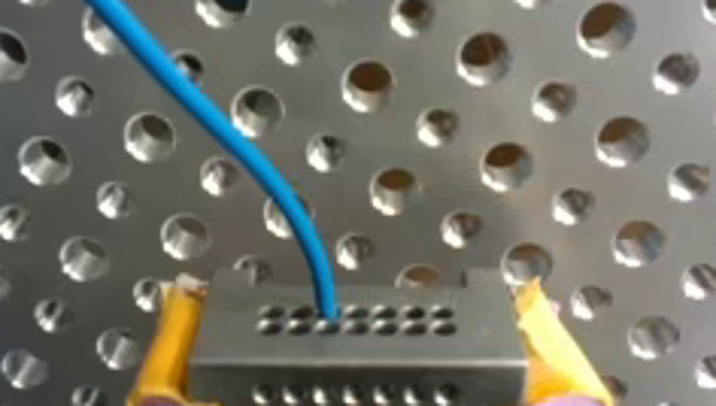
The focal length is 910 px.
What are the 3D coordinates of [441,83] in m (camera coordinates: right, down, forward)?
(0.014, -0.021, 0.156)

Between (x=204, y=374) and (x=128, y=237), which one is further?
(x=128, y=237)

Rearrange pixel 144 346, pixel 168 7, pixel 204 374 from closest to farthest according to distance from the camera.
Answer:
pixel 204 374 < pixel 168 7 < pixel 144 346

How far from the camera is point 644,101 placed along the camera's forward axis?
15.7 cm

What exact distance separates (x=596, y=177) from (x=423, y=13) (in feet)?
0.138

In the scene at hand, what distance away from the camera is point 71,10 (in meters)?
0.153

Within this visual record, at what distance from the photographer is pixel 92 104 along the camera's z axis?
0.159 meters

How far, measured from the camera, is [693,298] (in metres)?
0.171

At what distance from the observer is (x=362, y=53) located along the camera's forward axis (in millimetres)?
155

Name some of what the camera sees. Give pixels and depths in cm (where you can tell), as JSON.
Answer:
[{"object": "blue cable", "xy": [144, 43]}, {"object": "connector", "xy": [359, 337], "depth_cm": 11.2}]

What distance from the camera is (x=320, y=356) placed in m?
0.109

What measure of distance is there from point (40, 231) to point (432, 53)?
79 millimetres

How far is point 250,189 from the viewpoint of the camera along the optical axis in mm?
165

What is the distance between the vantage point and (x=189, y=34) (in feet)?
0.505

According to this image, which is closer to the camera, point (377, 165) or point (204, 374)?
point (204, 374)

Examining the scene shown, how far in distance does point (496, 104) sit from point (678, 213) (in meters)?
0.039

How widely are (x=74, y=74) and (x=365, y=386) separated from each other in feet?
0.268

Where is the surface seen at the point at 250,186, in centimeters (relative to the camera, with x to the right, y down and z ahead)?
(-1.9, -0.3, 16.4)
